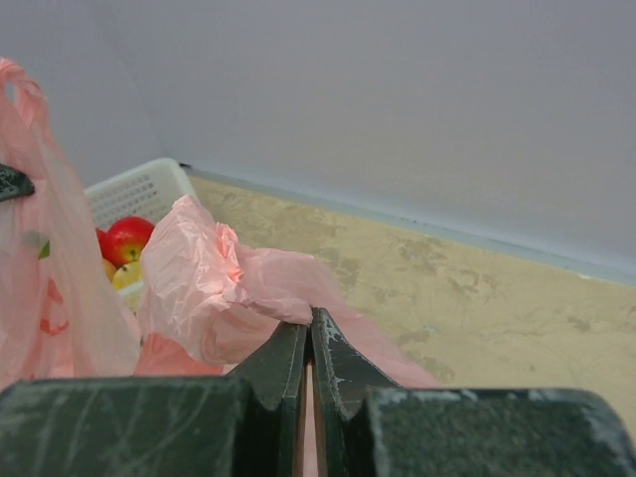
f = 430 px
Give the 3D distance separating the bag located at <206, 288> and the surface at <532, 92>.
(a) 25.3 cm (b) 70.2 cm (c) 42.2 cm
c
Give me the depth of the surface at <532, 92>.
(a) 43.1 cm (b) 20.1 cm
a
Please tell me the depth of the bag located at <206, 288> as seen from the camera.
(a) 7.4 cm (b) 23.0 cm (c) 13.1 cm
c
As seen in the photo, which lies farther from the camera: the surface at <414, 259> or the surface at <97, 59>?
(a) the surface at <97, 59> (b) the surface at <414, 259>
a
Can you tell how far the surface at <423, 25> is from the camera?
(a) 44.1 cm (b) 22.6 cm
a
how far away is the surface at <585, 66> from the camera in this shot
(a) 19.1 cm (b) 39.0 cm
b
